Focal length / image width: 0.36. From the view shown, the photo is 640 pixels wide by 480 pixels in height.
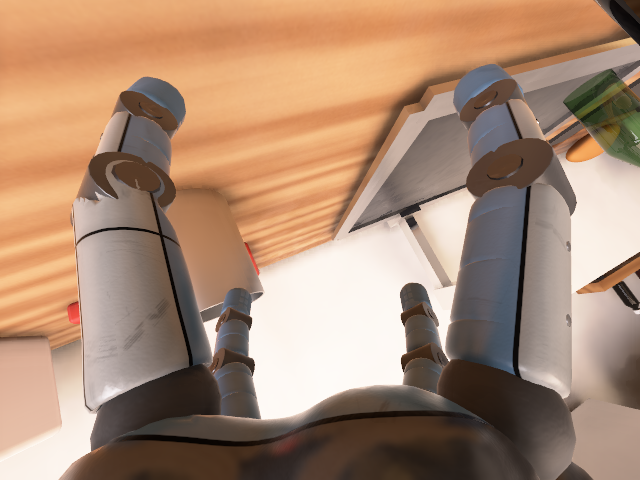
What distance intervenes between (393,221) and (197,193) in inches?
23.88

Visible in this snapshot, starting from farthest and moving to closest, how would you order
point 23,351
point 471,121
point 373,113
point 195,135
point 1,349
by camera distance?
point 23,351, point 1,349, point 373,113, point 195,135, point 471,121

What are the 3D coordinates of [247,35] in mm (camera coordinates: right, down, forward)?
(-46, -130, 160)

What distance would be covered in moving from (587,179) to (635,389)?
923 millimetres

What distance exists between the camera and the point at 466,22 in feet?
0.739

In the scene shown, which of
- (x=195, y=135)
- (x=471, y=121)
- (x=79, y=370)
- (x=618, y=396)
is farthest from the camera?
(x=618, y=396)

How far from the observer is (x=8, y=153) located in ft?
0.539

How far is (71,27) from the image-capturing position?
124 mm

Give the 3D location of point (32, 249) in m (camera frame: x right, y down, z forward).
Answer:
(-0.293, 0.010, 0.257)

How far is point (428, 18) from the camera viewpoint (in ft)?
0.672

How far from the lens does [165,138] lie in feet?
0.254

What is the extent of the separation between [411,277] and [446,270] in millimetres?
127

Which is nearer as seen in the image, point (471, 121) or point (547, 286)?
point (547, 286)

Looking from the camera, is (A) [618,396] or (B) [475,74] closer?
(B) [475,74]

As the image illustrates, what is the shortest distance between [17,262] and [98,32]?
10.94 inches

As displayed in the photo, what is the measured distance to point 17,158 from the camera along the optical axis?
17.0cm

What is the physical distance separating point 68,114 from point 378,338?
0.742 meters

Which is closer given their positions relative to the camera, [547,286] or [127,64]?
[547,286]

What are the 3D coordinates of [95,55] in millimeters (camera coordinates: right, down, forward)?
(-123, -101, 138)

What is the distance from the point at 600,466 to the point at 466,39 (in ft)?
3.955

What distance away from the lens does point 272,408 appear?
629 mm

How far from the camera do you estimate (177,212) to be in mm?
257

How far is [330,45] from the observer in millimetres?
190
